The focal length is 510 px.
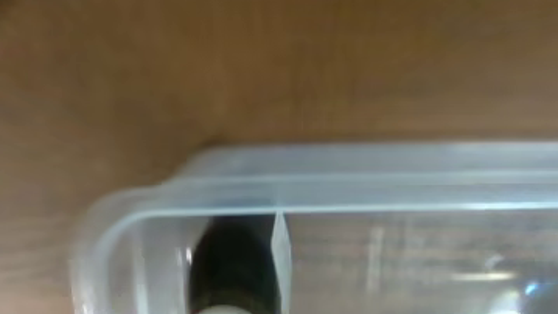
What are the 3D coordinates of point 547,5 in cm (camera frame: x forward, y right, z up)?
(22.0, 11.8, 6.7)

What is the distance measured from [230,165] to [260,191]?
0.75 inches

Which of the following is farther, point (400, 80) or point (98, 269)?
point (98, 269)

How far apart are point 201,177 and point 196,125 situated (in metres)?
0.025

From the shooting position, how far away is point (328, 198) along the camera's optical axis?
24.2 centimetres

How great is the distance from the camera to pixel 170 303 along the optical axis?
10.14 inches

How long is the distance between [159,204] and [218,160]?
0.327 feet

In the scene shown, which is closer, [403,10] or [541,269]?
[403,10]

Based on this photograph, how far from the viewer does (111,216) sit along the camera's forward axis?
0.810 ft

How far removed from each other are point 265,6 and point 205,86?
0.044 metres

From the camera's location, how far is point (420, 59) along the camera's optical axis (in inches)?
8.92

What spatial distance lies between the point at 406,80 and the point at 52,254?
192 millimetres

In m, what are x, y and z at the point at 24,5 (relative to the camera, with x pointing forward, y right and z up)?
(0.224, -0.112, 0.067)

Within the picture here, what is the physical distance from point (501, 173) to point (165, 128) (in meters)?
0.160

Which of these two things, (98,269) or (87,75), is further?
(98,269)

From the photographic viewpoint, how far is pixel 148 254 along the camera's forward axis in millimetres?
251

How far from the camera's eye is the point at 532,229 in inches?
9.63

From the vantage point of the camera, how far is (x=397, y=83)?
0.752 feet

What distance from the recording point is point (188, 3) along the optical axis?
22.3 centimetres

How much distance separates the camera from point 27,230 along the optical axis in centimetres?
24.9

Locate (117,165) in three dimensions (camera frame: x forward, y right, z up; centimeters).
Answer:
(24.1, -7.7, -0.4)
